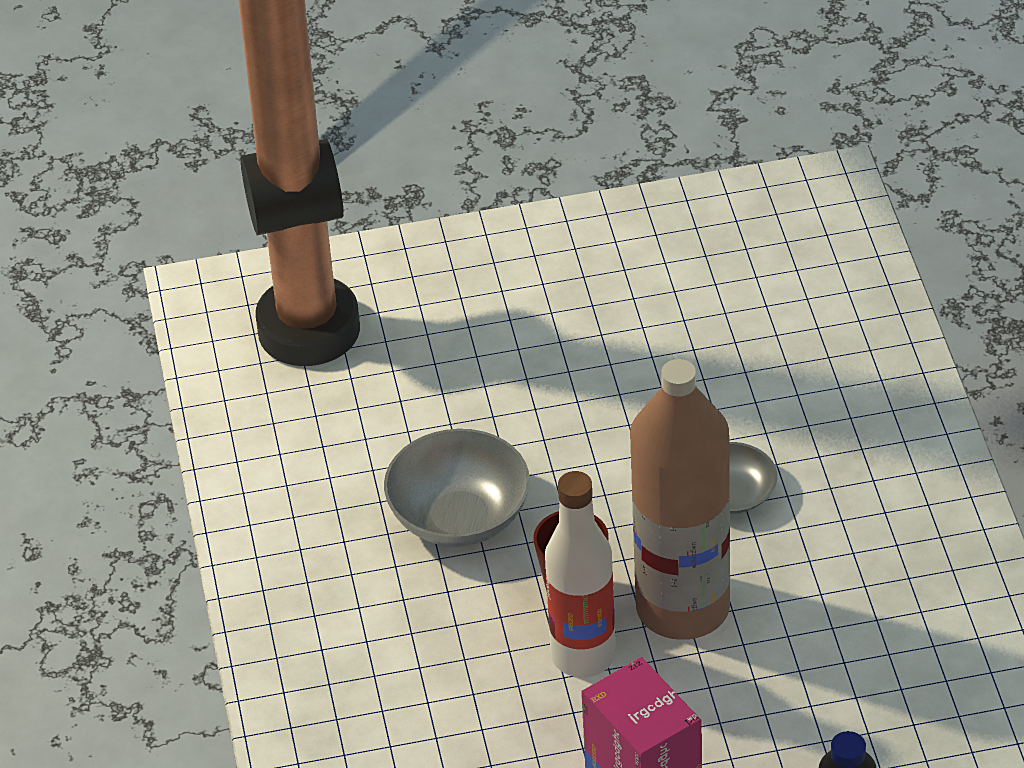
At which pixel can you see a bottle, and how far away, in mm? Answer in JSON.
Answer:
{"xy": [681, 508], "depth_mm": 3326}

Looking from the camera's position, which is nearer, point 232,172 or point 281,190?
point 281,190

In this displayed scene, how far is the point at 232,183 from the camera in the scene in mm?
5216

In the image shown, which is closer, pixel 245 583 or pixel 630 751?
pixel 630 751

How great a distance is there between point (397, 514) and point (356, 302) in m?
0.304

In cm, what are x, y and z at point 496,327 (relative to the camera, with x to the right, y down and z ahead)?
(-1.6, -5.7, 374.9)

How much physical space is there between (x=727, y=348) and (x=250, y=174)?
51.1 cm

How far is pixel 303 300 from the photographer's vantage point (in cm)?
368.2

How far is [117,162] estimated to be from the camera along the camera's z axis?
5256mm

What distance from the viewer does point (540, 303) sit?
3.770 m

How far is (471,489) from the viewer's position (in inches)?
141.44

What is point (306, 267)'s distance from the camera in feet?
11.977

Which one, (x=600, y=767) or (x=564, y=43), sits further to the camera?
(x=564, y=43)

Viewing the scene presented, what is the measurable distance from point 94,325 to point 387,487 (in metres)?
1.566

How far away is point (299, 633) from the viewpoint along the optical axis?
348.3cm

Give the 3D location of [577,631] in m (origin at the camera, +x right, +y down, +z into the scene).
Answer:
(0.059, 0.224, 3.384)

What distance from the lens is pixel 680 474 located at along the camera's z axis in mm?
3294

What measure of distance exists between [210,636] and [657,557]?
136.9cm
